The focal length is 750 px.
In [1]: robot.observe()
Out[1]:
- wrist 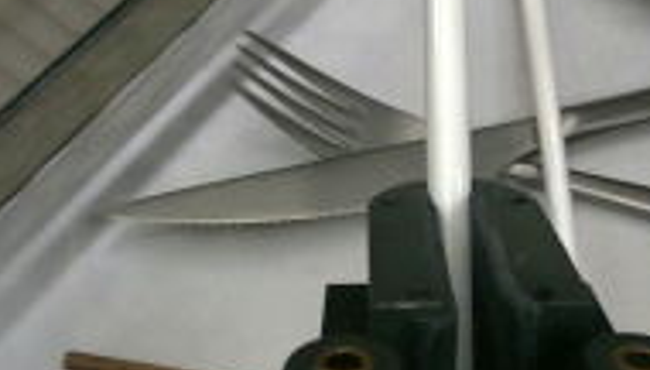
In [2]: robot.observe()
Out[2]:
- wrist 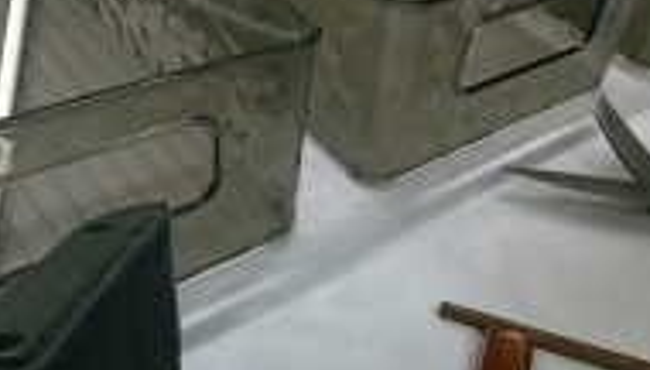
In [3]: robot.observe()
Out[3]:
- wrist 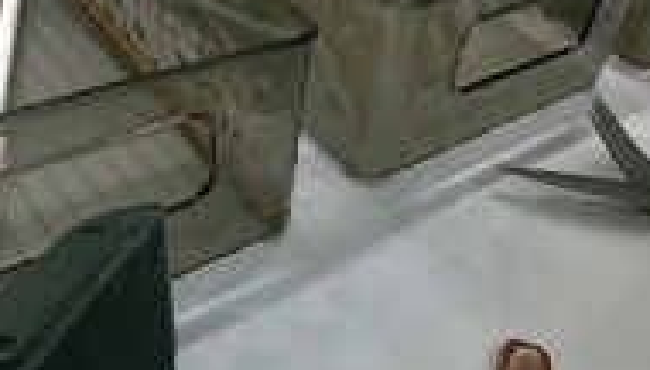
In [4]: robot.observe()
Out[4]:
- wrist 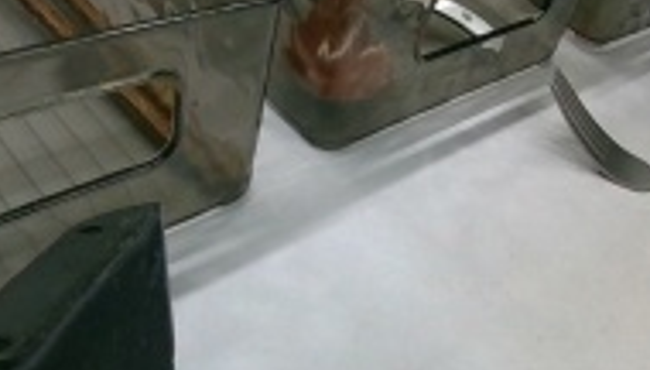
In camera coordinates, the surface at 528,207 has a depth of 0.272m.
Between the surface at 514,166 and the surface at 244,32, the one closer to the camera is the surface at 244,32.
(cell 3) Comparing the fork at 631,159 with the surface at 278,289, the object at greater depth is the fork at 631,159.
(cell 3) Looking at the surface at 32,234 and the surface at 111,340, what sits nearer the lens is the surface at 111,340.
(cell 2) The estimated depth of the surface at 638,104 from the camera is 0.339m.
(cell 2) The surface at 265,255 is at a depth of 0.247m.
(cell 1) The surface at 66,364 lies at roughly 0.177m from the camera.
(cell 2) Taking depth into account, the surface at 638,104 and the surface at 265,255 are 0.200m apart.
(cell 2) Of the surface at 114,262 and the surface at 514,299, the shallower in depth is the surface at 114,262.
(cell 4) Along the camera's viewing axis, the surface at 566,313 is 0.237m out.
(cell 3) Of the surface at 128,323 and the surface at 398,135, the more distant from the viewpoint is the surface at 398,135.
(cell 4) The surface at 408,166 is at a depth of 0.277m.
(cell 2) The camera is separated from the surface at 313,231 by 0.258m.
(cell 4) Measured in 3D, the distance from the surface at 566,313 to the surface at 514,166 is 0.072m.
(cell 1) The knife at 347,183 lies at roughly 0.193m from the camera.
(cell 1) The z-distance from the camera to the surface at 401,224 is 0.084m.
